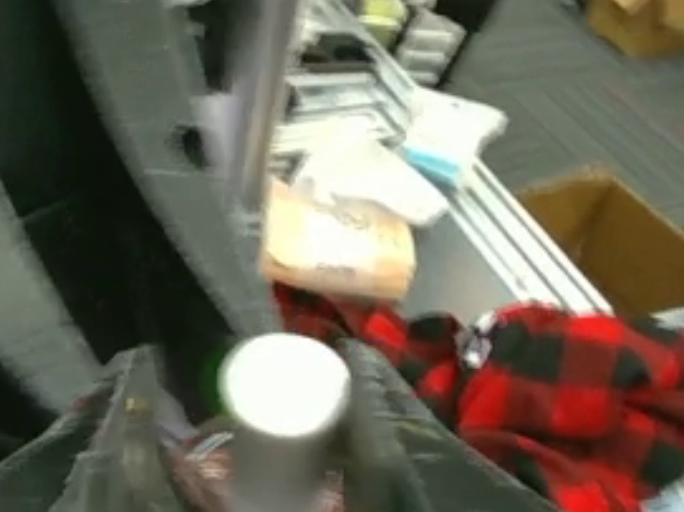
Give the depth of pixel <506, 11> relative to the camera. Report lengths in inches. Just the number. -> 127
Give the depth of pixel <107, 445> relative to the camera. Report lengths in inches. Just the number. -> 4
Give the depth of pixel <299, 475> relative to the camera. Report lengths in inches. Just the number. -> 5
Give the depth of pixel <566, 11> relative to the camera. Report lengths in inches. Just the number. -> 131
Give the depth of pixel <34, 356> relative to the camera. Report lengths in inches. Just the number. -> 6
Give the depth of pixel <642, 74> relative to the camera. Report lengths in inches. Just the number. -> 121
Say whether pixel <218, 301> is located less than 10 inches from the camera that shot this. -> yes
